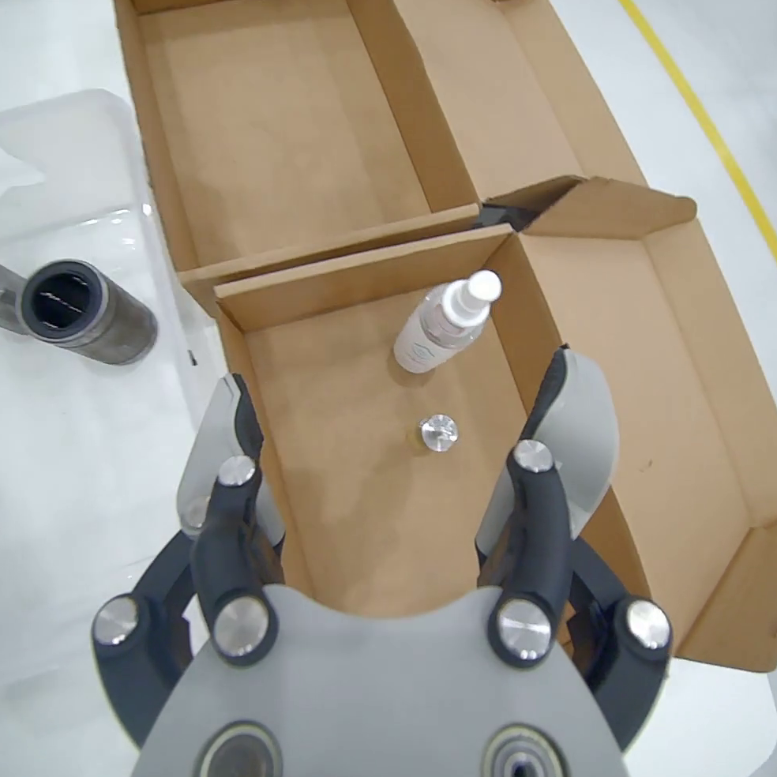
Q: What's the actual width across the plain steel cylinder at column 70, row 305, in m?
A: 0.050m
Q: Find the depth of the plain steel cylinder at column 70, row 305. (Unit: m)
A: 0.239m
